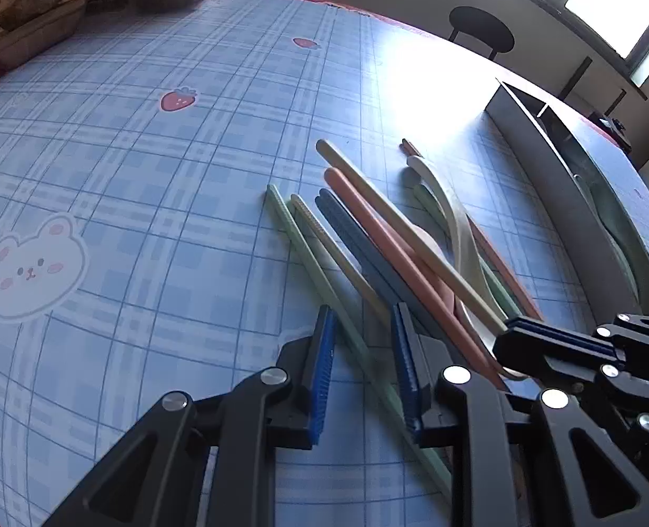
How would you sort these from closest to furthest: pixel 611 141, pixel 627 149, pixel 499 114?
pixel 499 114
pixel 611 141
pixel 627 149

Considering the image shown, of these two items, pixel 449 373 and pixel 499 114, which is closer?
pixel 449 373

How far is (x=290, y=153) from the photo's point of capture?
180 millimetres

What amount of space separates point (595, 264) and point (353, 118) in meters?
0.210

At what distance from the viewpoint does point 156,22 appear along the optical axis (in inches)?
9.35

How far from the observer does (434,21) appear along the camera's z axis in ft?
2.977

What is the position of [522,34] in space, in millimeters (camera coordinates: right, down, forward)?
(777, -917, 875)

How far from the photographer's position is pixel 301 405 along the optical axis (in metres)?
0.078

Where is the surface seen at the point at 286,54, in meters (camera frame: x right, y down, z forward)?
(-0.039, -0.184, 0.244)

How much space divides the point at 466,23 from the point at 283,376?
3.842ft

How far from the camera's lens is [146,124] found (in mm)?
164

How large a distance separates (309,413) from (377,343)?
2.54 inches

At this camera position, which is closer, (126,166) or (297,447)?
(297,447)

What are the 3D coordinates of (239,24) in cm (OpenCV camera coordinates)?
(-9.7, -24.4, 26.4)

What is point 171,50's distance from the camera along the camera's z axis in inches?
8.35

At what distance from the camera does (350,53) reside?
10.89 inches

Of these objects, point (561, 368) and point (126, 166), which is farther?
point (126, 166)

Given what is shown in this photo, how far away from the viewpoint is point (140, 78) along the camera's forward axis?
18.5 cm

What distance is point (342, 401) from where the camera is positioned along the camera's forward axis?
0.118m

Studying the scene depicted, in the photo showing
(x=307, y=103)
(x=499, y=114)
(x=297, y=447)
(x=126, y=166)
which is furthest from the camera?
(x=499, y=114)

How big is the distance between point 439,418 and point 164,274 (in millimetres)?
115

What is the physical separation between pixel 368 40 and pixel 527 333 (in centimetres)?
36.0

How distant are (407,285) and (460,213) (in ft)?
0.190
